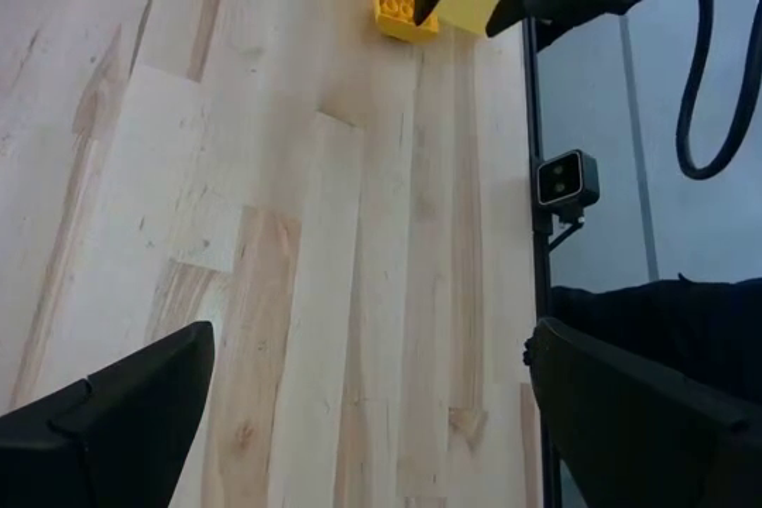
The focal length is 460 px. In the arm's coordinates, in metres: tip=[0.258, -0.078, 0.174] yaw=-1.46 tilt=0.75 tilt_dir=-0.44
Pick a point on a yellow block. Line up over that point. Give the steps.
Yellow block: at (398, 27)
Where the gripper would land: (207, 367)
Error right in the image ≈ 0.142 m
Error up in the image ≈ 0.290 m
Image right, in the arm's axes = (cos(yaw), sin(yaw)) = (cos(-1.46), sin(-1.46)) = (0.111, -0.994)
Image up, in the arm's axes = (-sin(yaw), cos(yaw)) = (0.994, 0.111)
Move = error right × image right + error up × image up = 0.142 × (0.111, -0.994) + 0.290 × (0.994, 0.111) = (0.304, -0.109) m
New position = tip + move = (0.258, -0.078) + (0.304, -0.109) = (0.562, -0.187) m
Length of the move = √(0.304² + (-0.109)²) = 0.323 m
Lined up before moving (within 0.02 m)? 0.323 ≥ 0.02, so no
